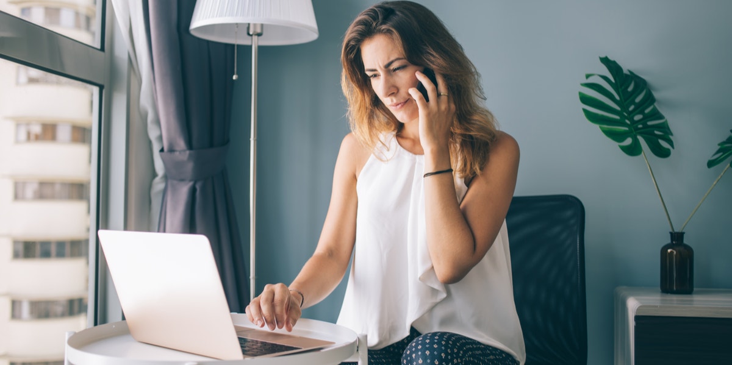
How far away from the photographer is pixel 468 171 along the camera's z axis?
1.33 meters

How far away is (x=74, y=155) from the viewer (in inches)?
67.6

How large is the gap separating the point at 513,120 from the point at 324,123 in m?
0.66

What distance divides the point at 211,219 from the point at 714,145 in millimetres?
1585

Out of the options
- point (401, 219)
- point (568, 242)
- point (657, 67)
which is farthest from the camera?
point (657, 67)

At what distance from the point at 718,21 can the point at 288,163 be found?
1493mm

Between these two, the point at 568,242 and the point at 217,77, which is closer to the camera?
the point at 568,242

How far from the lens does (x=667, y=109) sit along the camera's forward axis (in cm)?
198

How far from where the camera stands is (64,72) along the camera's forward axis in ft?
5.19

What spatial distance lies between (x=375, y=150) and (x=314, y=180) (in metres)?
0.85

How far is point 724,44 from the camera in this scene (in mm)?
1959

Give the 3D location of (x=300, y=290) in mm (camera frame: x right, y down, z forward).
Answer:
(-131, 217, 1250)

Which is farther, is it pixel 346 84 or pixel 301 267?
pixel 301 267

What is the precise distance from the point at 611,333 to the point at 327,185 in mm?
1071

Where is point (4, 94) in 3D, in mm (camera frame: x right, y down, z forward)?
(-835, -204, 1442)

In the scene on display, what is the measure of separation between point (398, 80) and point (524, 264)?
717 millimetres

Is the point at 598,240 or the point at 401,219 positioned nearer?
the point at 401,219

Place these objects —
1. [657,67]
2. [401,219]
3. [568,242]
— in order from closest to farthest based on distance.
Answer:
[401,219] → [568,242] → [657,67]

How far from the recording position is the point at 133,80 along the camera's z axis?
185 cm

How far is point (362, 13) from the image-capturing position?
1396mm

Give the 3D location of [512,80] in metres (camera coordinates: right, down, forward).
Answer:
(0.49, -0.34, 2.08)

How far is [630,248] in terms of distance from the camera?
2.01 metres

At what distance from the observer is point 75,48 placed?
163 centimetres
